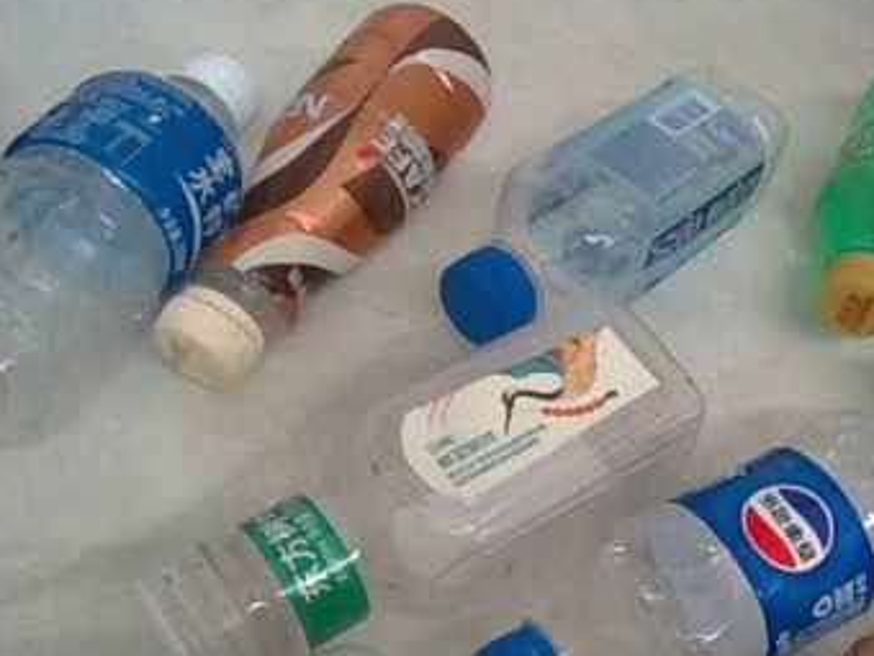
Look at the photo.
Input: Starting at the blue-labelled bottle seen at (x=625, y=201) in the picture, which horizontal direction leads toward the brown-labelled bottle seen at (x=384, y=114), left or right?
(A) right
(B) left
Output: B
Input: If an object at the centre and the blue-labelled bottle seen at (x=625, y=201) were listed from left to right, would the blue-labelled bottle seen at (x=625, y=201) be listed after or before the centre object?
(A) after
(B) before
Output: A
